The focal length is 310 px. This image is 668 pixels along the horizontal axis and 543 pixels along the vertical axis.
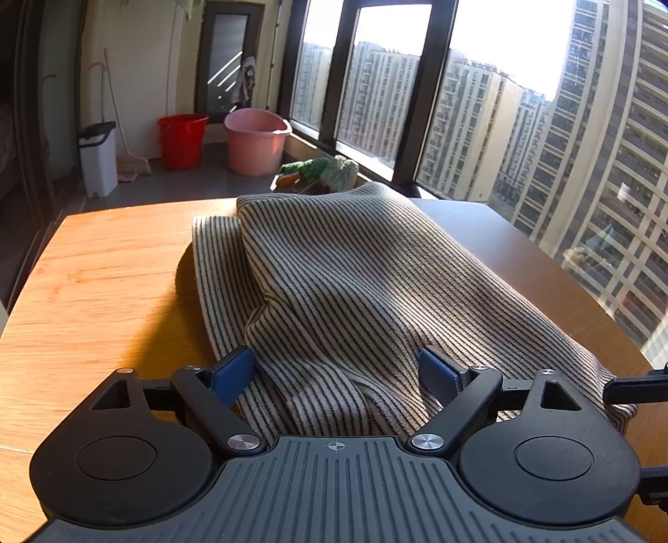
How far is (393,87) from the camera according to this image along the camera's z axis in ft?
4.25

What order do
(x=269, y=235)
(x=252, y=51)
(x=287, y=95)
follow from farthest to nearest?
(x=287, y=95) > (x=252, y=51) > (x=269, y=235)

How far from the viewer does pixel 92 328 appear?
6.55 inches

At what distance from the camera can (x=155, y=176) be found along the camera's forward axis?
5.424 feet

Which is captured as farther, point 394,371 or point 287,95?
point 287,95

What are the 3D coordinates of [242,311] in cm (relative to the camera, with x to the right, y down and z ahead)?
(-5.6, 2.2, 18.6)

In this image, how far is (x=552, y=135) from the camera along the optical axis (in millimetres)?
764

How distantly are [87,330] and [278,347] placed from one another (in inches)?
5.56

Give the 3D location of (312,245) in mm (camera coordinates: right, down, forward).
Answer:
(-14, -20, 206)

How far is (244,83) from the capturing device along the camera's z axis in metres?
1.91

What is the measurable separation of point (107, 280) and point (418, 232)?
0.25 m

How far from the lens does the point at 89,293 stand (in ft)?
0.62

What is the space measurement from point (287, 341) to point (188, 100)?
90.98 inches

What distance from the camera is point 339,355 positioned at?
0.511ft

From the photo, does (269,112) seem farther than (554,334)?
Yes

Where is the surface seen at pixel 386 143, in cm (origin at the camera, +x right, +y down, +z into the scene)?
(26.4, -66.1, 144.9)

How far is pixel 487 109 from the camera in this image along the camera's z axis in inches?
37.06

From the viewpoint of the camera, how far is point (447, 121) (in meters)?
1.11

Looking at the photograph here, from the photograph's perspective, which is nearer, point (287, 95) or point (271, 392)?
point (271, 392)

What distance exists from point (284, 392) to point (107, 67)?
7.041 feet

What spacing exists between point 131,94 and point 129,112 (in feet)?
0.42

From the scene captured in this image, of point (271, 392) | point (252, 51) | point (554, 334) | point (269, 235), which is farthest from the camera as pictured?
point (252, 51)

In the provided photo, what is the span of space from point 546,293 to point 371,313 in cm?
24.8
